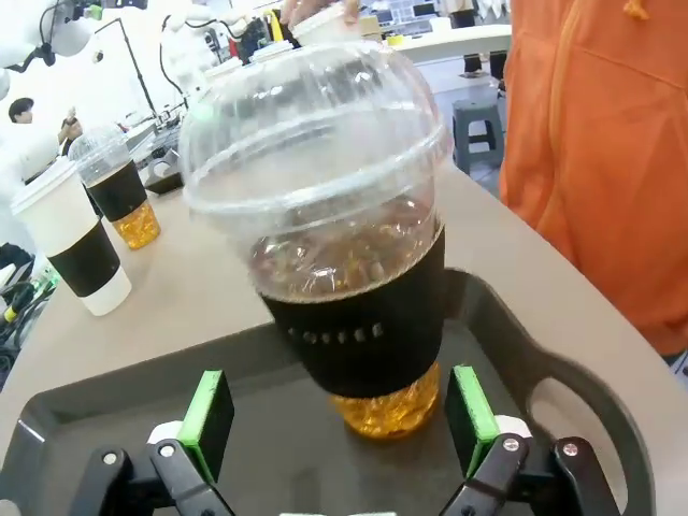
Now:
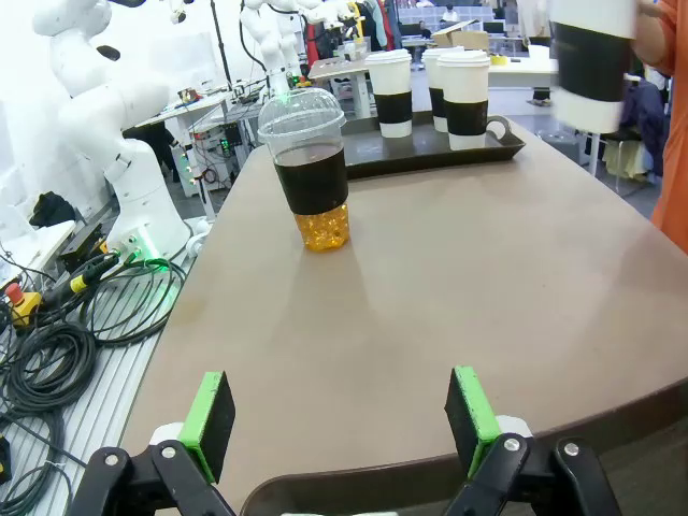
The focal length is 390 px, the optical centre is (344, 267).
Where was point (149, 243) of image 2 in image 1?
hidden
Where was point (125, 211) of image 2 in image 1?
[40, 247]
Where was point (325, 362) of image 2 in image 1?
[103, 329]
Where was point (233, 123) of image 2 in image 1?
[160, 147]
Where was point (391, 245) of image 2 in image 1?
[184, 233]
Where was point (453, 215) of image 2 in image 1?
hidden
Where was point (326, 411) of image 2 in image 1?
[91, 361]
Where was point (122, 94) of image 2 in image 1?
[18, 150]
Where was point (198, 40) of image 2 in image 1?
[118, 75]
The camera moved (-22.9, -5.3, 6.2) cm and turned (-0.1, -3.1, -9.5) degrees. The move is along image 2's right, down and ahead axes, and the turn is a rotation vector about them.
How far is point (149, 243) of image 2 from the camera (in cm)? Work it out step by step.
Same point in image 1: hidden, so can't triangulate
Depth by eye ≈ 73.4 cm
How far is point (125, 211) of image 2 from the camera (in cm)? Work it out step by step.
Same point in image 1: (40, 247)
Lens distortion: too large to triangulate
Depth by eye ≈ 71.2 cm
